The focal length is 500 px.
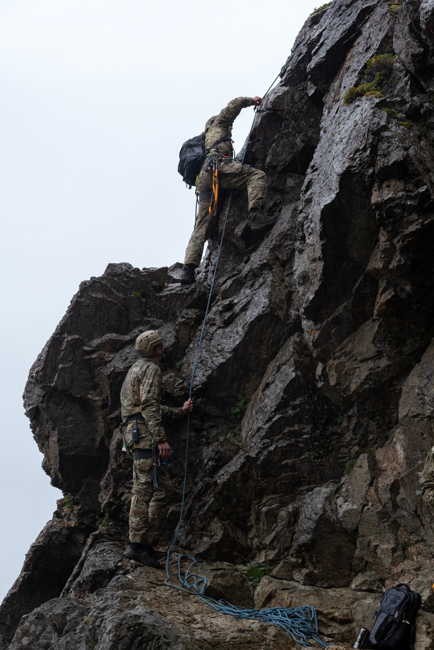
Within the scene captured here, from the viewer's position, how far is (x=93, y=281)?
36.4ft

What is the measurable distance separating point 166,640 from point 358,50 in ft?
34.6

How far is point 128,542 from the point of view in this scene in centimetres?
869

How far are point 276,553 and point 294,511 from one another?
2.17 feet

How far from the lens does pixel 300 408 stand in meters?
8.19

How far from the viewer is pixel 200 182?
12.0 metres

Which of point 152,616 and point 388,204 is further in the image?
point 388,204

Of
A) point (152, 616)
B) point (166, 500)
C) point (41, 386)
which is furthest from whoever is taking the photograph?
point (41, 386)

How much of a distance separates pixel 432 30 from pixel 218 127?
563 centimetres

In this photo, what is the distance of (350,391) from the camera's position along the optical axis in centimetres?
765

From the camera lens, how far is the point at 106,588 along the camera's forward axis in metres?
6.82

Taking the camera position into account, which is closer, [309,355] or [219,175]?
[309,355]

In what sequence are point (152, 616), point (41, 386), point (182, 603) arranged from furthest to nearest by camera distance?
point (41, 386), point (182, 603), point (152, 616)

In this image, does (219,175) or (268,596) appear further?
(219,175)

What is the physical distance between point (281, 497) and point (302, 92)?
30.4 ft

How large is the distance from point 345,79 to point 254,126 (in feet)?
9.83

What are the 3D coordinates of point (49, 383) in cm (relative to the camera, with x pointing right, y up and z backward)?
(-355, -125, -1055)

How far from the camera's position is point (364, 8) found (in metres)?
10.3

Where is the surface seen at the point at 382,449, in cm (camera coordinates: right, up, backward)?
(241, -182, -727)

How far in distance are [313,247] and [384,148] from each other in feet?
5.93

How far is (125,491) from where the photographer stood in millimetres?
9289

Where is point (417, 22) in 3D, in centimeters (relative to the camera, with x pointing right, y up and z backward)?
(336, 506, -834)

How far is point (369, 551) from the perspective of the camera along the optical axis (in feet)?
22.1
